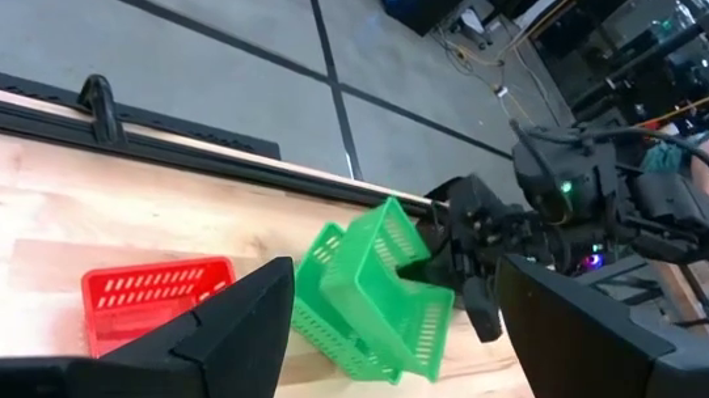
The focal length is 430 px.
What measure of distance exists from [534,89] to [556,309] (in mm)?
5415

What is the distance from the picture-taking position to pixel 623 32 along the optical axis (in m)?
4.240

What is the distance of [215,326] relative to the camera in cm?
6.8

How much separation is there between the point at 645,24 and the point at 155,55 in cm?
450.5

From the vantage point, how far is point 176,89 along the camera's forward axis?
1.653 meters

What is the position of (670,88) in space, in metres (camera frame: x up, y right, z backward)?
(0.942, 2.687, -3.573)

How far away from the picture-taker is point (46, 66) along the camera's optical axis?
1364mm

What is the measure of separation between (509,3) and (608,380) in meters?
4.592

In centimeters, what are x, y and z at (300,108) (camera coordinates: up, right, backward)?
(44.8, -26.5, -209.7)

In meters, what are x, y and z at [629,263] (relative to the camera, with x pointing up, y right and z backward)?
(-0.295, 1.251, -1.910)

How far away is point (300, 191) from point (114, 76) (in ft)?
4.299

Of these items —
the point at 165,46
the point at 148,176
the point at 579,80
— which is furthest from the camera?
the point at 579,80

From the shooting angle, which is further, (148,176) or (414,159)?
(414,159)

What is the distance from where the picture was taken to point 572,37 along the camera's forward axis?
4592mm

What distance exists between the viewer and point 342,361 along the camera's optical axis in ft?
1.439

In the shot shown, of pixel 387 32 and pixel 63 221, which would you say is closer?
pixel 63 221

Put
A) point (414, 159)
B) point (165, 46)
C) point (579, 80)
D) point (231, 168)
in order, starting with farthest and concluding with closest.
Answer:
point (579, 80) > point (414, 159) > point (165, 46) > point (231, 168)

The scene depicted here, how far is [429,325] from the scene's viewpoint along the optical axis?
1.452 feet

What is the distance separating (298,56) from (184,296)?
2123 millimetres

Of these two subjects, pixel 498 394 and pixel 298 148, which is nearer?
pixel 498 394

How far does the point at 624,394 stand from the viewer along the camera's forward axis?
0.201 ft

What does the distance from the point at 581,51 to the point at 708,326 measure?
380.9cm

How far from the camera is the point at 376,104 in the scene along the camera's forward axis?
257.7cm
